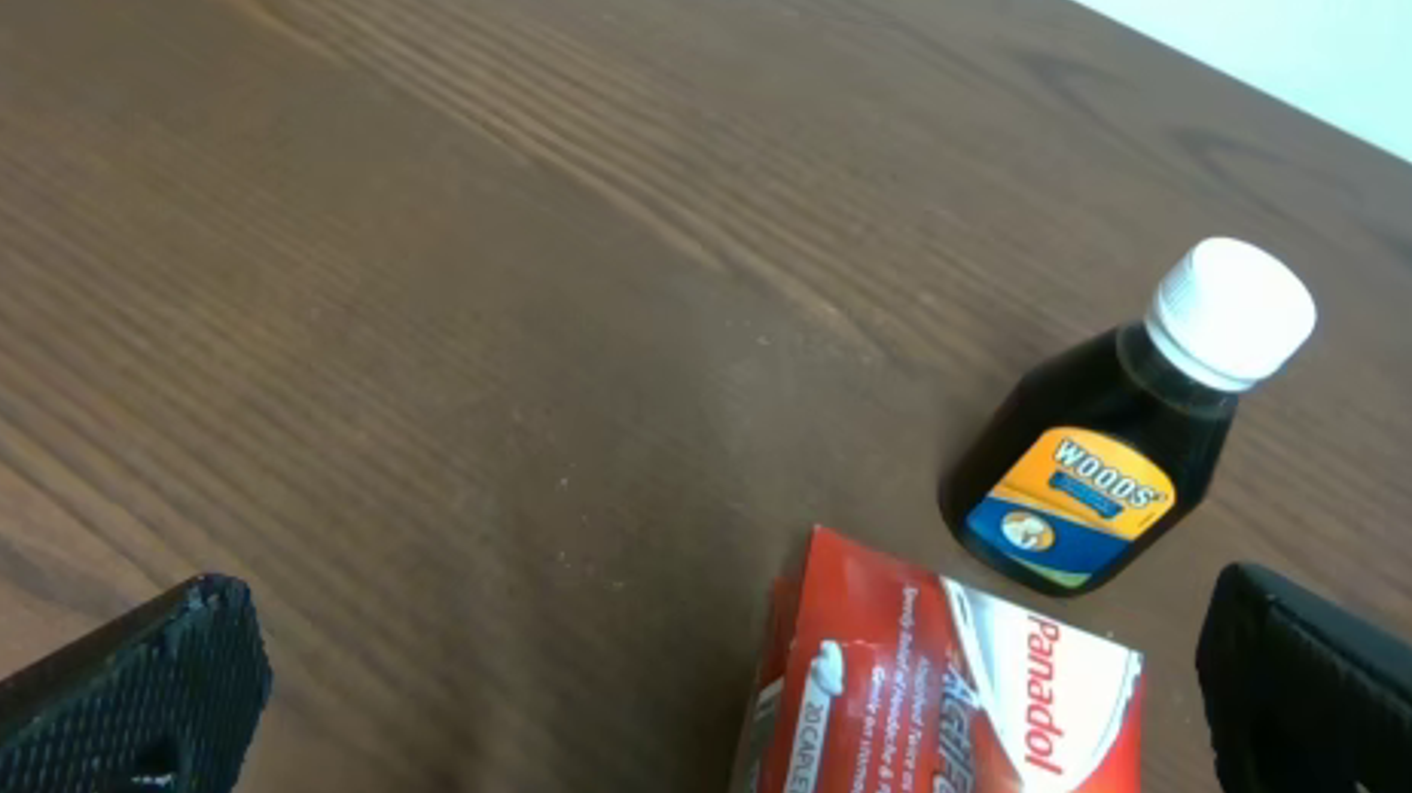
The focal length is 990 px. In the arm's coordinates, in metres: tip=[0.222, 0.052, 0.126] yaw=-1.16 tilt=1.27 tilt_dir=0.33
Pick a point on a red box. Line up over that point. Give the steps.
Red box: pixel (940, 709)
Where the gripper would land: below the image
Error right in the image ~ 0.084 m
Error up in the image ~ 0.044 m
Image right, in the arm's axes = (cos(yaw), sin(yaw)) = (cos(-1.16), sin(-1.16)) = (0.399, -0.917)
Image up, in the arm's axes = (-sin(yaw), cos(yaw)) = (0.917, 0.399)
Move = error right * image right + error up * image up = 0.084 * (0.399, -0.917) + 0.044 * (0.917, 0.399) = (0.074, -0.059) m
Goal = tip + move = (0.222, 0.052) + (0.074, -0.059) = (0.296, -0.007) m
Distance to move = sqrt(0.074**2 + (-0.059)**2) = 0.095 m
Already lined up (within 0.02 m)? 0.095 >= 0.02, so no
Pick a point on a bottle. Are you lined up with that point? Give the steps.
Bottle: pixel (1084, 471)
Where the gripper would land: below the image
Error right in the image ~ 0.122 m
Error up in the image ~ 0.101 m
Image right, in the arm's axes = (cos(yaw), sin(yaw)) = (cos(-1.16), sin(-1.16)) = (0.399, -0.917)
Image up, in the arm's axes = (-sin(yaw), cos(yaw)) = (0.917, 0.399)
Move = error right * image right + error up * image up = 0.122 * (0.399, -0.917) + 0.101 * (0.917, 0.399) = (0.141, -0.072) m
Goal = tip + move = (0.222, 0.052) + (0.141, -0.072) = (0.363, -0.020) m
Distance to move = sqrt(0.141**2 + (-0.072)**2) = 0.158 m
Lined up (within 0.02 m)? 0.158 >= 0.02, so no
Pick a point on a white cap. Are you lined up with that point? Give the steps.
White cap: pixel (1233, 315)
Where the gripper would land: below the image
Error right in the image ~ 0.127 m
Error up in the image ~ 0.104 m
Image right, in the arm's axes = (cos(yaw), sin(yaw)) = (cos(-1.16), sin(-1.16)) = (0.399, -0.917)
Image up, in the arm's axes = (-sin(yaw), cos(yaw)) = (0.917, 0.399)
Move = error right * image right + error up * image up = 0.127 * (0.399, -0.917) + 0.104 * (0.917, 0.399) = (0.146, -0.075) m
Goal = tip + move = (0.222, 0.052) + (0.146, -0.075) = (0.368, -0.023) m
Distance to move = sqrt(0.146**2 + (-0.075)**2) = 0.164 m
Lined up (within 0.02 m)? 0.164 >= 0.02, so no
